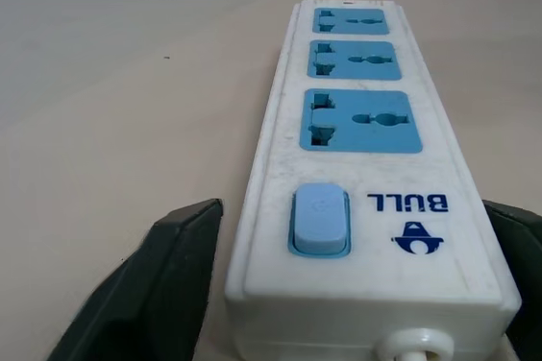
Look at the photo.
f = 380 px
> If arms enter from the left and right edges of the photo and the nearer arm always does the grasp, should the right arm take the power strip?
Yes
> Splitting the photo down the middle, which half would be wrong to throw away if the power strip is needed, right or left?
Right
